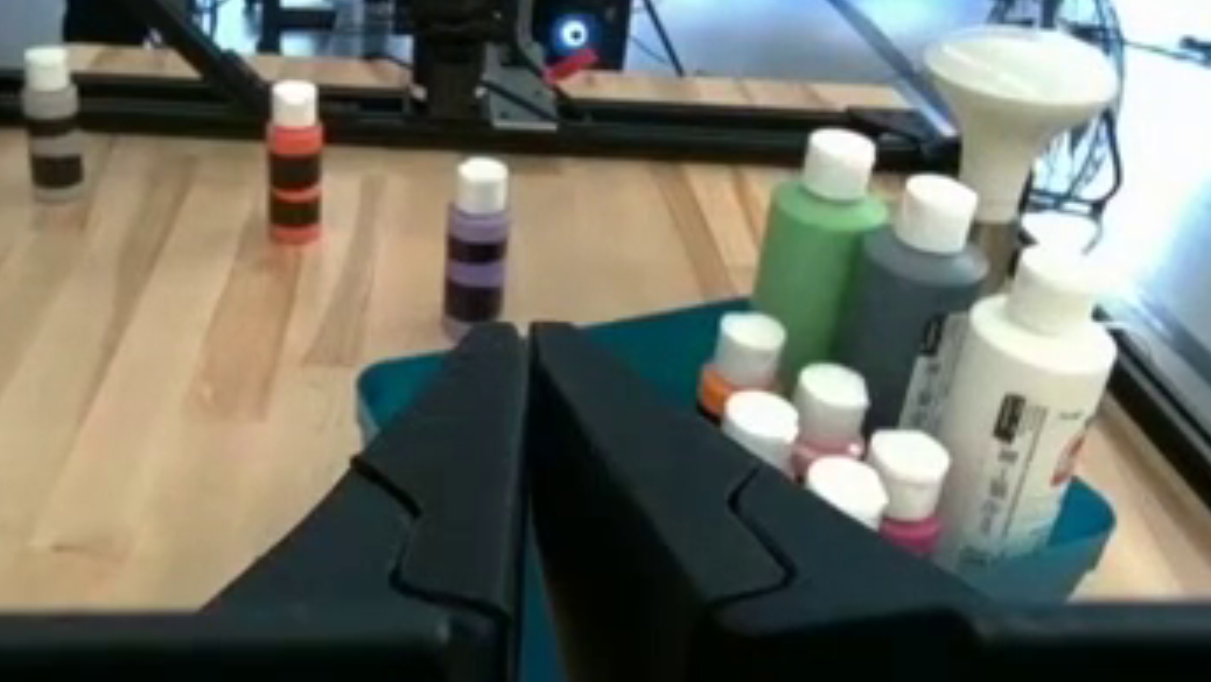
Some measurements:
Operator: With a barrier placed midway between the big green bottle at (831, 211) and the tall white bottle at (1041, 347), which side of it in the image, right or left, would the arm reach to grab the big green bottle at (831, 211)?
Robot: Left.
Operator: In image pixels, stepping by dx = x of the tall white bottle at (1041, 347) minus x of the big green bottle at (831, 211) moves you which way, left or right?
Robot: Right.
